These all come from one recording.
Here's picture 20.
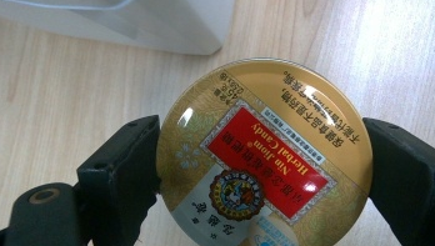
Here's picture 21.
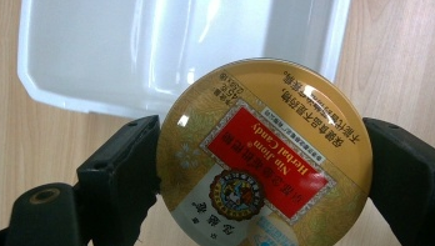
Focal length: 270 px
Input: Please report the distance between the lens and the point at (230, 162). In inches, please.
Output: 3.3 inches
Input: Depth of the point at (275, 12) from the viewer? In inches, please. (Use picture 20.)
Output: 7.2 inches
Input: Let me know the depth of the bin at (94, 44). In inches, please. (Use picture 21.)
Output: 8.7 inches
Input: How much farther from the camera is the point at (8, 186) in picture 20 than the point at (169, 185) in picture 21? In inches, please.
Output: 5.9 inches
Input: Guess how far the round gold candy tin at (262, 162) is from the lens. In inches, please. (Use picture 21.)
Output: 3.3 inches
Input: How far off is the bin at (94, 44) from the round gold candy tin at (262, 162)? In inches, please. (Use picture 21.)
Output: 7.6 inches
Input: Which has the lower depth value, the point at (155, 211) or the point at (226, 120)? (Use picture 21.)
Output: the point at (226, 120)
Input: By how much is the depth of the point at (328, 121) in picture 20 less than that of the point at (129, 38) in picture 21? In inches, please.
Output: 7.9 inches
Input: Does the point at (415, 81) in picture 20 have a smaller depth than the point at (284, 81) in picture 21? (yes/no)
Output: no
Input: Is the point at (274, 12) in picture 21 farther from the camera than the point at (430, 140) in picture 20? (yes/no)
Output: yes
